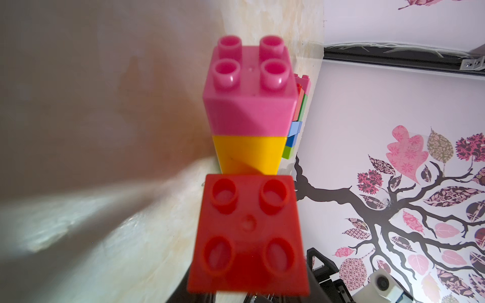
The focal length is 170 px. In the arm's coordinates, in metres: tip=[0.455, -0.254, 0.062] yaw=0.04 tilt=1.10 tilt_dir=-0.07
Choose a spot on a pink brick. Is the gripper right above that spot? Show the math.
Pink brick: at (250, 90)
Where the gripper would land: (181, 208)
Gap right in the image ≈ 0.007 m
Gap up in the image ≈ 0.077 m
Image right, in the arm's axes = (cos(yaw), sin(yaw)) = (cos(0.04), sin(0.04)) = (0.999, 0.040)
Image up, in the arm's axes = (-sin(yaw), cos(yaw)) = (-0.040, 0.999)
Move = gap right · image right + gap up · image up = 0.007 · (0.999, 0.040) + 0.077 · (-0.040, 0.999) = (0.004, 0.077) m
Target = tip + move = (0.455, -0.254) + (0.004, 0.077) = (0.459, -0.177) m
Distance to move = √(0.004² + 0.077²) = 0.077 m
Lined up (within 0.02 m)? 0.077 ≥ 0.02, so no
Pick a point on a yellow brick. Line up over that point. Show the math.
Yellow brick: at (246, 155)
Where the gripper would land: (181, 208)
Gap right in the image ≈ 0.013 m
Gap up in the image ≈ 0.046 m
Image right, in the arm's axes = (cos(yaw), sin(yaw)) = (cos(0.04), sin(0.04)) = (0.999, 0.040)
Image up, in the arm's axes = (-sin(yaw), cos(yaw)) = (-0.040, 0.999)
Move = gap right · image right + gap up · image up = 0.013 · (0.999, 0.040) + 0.046 · (-0.040, 0.999) = (0.011, 0.046) m
Target = tip + move = (0.455, -0.254) + (0.011, 0.046) = (0.466, -0.208) m
Distance to move = √(0.011² + 0.046²) = 0.047 m
Lined up before the move (within 0.02 m)? 0.047 ≥ 0.02, so no
